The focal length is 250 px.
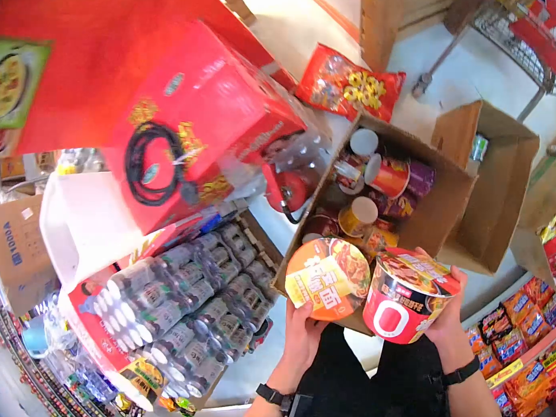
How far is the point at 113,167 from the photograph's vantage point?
0.445 meters

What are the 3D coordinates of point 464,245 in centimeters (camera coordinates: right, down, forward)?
(80.6, 16.4, 84.5)

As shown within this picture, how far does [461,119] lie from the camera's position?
2.018 ft

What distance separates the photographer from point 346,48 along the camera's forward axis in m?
0.986

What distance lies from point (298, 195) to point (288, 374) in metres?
0.487

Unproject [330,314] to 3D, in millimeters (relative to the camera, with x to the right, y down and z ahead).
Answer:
(87, 185, 395)

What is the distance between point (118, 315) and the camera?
20.50 inches

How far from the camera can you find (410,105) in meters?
1.197

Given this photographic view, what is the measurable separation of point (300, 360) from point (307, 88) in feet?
2.940

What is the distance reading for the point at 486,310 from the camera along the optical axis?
80.9 centimetres

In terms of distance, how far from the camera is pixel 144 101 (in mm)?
399

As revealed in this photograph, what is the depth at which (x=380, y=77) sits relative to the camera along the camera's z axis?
81.5 cm

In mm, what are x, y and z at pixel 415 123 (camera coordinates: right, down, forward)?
(771, -493, 1187)

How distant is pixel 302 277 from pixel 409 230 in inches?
21.77

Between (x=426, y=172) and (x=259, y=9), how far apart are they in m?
1.124

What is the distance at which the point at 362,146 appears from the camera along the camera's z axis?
80.7cm
